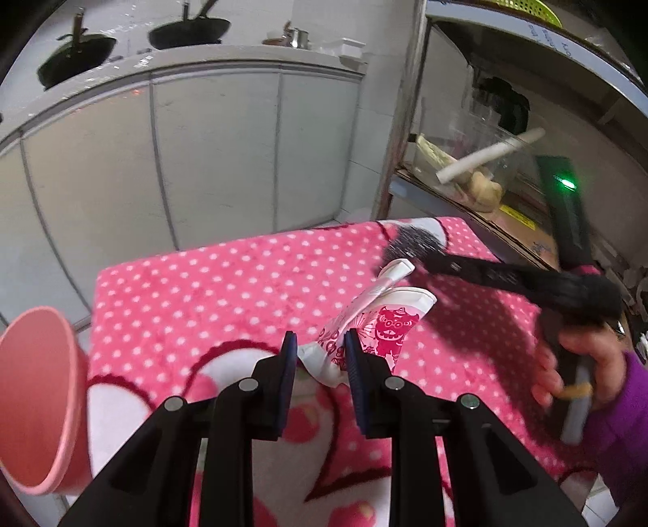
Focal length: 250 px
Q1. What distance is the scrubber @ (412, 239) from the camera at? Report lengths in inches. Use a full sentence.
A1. The scrubber @ (412, 239) lies at roughly 9.5 inches from the camera.

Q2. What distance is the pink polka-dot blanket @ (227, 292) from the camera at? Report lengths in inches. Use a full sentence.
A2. The pink polka-dot blanket @ (227, 292) lies at roughly 8.6 inches from the camera.

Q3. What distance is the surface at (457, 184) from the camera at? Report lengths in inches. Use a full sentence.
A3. The surface at (457, 184) lies at roughly 15.7 inches from the camera.

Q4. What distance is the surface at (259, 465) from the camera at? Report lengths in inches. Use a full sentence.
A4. The surface at (259, 465) lies at roughly 4.8 inches from the camera.

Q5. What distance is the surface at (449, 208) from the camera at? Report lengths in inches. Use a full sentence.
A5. The surface at (449, 208) lies at roughly 15.4 inches from the camera.

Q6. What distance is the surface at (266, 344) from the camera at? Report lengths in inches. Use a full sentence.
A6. The surface at (266, 344) lies at roughly 7.4 inches from the camera.

